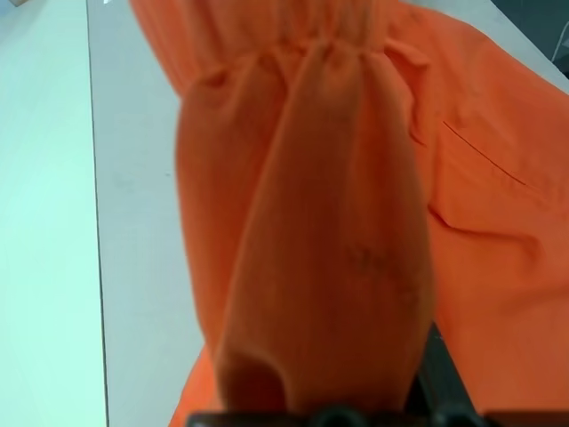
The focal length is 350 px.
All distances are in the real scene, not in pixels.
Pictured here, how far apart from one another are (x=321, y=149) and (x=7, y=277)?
1.204ft

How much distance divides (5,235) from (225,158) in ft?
1.24

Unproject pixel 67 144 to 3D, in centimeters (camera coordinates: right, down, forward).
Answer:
(-24.4, -7.6, 38.7)

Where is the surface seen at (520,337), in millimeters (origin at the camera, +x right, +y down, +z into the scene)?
(120, 64, 177)

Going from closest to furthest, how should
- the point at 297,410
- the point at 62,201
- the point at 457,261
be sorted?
the point at 297,410
the point at 457,261
the point at 62,201

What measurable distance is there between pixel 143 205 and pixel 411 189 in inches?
10.61

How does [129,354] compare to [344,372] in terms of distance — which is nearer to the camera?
[344,372]

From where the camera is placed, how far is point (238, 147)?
0.298 feet

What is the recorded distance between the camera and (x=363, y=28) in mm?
92

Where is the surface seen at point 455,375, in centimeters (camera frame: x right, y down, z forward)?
(3.6, 3.5, 7.3)

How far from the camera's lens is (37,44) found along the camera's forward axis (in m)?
0.51

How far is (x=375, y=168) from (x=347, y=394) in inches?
2.10

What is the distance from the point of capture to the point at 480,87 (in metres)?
0.21

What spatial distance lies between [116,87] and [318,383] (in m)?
0.42

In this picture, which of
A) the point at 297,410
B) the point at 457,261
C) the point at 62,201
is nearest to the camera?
the point at 297,410

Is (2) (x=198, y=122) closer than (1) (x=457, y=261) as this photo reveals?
Yes

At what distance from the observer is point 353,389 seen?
0.08 metres

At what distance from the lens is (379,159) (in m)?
0.09

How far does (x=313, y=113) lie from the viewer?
0.285ft

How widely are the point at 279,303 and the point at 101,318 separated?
24.6 centimetres

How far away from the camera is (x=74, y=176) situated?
35.9 centimetres

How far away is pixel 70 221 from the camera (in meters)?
0.33

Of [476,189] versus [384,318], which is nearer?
[384,318]
